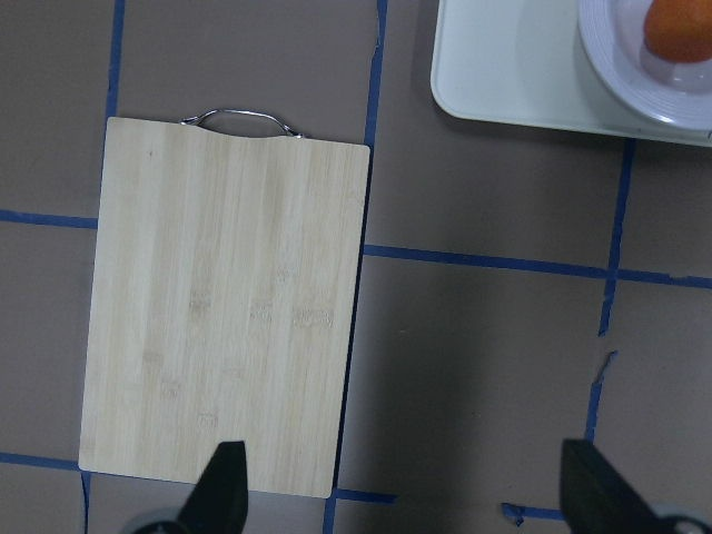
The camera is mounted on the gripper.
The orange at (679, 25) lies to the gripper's right.
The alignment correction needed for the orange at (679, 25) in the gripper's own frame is 0.249 m to the right and 0.228 m up.
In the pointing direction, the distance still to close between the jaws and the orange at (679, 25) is 0.280 m.
